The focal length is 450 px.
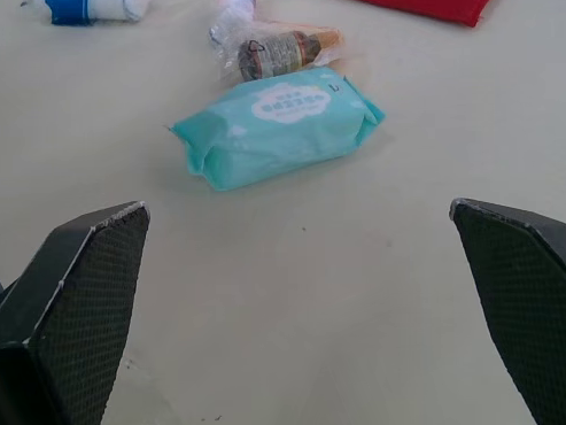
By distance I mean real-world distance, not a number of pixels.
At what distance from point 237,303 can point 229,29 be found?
195mm

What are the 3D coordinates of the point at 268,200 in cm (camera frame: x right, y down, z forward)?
(-0.7, -0.6, 21.1)

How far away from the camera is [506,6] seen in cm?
32.6

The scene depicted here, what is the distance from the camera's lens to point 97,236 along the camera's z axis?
2.83 inches

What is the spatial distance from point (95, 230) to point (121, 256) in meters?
0.010

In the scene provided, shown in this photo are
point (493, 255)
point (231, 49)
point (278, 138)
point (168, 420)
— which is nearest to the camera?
point (493, 255)

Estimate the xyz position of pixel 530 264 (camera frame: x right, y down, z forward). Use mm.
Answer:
(40, 8, 76)

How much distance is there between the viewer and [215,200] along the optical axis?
8.33 inches

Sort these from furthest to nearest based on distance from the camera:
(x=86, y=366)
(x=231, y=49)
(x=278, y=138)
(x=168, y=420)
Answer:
(x=231, y=49) → (x=278, y=138) → (x=168, y=420) → (x=86, y=366)

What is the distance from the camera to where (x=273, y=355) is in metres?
0.154

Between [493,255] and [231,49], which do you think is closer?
[493,255]

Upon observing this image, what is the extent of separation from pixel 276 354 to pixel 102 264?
94mm

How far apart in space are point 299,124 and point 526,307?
14.4cm

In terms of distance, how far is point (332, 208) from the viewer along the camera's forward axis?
207 millimetres

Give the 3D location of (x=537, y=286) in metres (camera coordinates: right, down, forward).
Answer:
(0.041, 0.012, 0.075)

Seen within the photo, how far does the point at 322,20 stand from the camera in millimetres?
319

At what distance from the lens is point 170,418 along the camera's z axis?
0.145m

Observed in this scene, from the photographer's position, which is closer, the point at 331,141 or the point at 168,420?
the point at 168,420

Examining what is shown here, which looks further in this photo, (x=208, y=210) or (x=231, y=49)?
(x=231, y=49)

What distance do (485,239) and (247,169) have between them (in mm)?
130

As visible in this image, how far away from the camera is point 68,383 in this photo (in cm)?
6.1

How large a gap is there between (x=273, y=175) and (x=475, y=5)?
210mm

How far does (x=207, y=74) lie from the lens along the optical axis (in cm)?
28.1
